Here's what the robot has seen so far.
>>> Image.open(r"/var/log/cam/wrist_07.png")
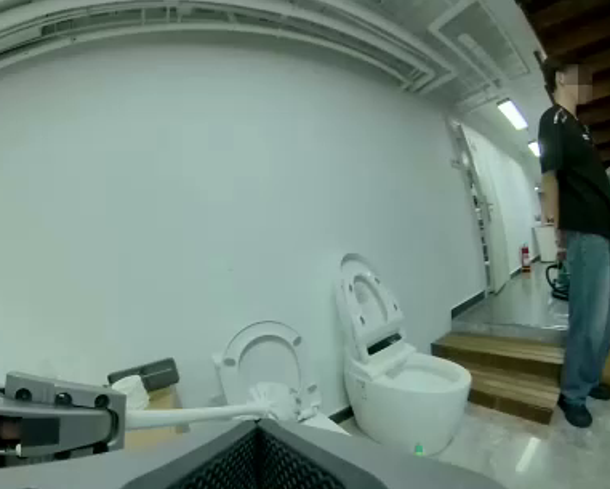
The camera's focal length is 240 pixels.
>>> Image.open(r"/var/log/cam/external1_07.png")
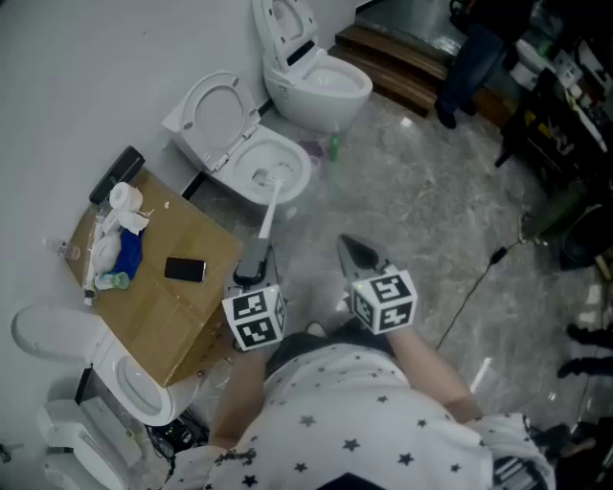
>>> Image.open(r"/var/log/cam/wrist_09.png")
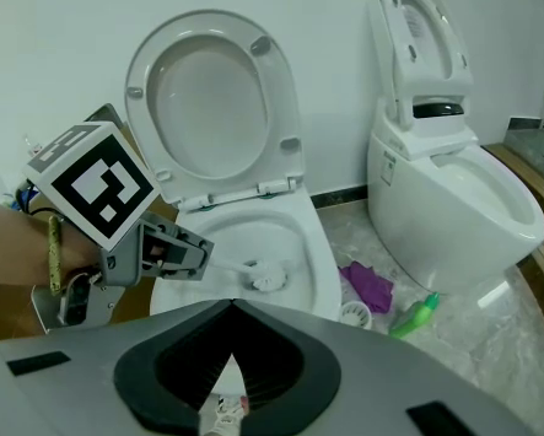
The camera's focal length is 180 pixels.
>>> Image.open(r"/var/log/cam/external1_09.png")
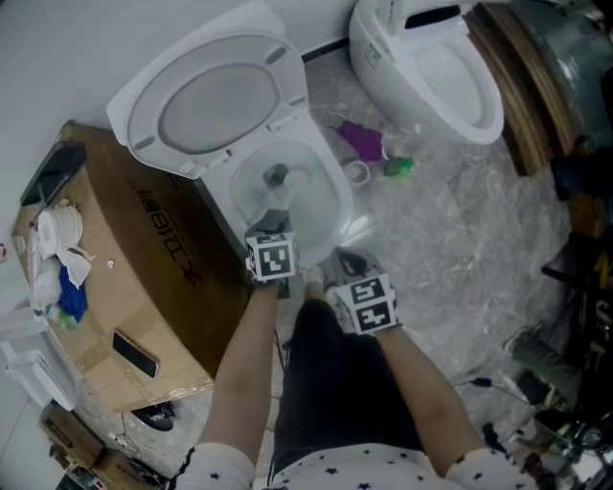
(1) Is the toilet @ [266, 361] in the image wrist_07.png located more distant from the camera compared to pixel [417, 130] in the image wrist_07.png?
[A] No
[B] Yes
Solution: A
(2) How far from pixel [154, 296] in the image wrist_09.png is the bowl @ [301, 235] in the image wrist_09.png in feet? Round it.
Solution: 1 ft
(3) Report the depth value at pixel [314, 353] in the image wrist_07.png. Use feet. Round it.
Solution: 4 ft
